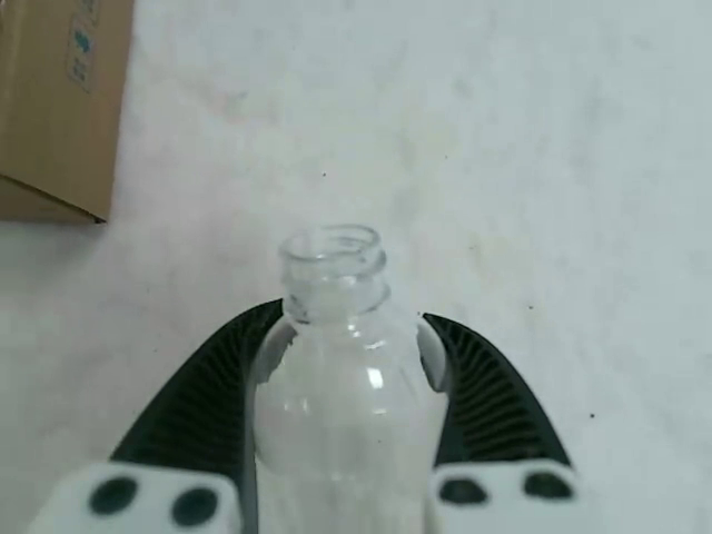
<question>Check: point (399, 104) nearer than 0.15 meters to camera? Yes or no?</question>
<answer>no</answer>
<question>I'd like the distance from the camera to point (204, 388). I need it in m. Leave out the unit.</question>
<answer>0.099</answer>
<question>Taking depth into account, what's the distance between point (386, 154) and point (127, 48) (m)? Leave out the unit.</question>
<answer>0.124</answer>
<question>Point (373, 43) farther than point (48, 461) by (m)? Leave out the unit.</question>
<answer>0.041</answer>
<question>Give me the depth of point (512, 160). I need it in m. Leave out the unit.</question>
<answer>0.204</answer>
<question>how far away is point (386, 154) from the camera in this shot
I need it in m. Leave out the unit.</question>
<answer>0.205</answer>
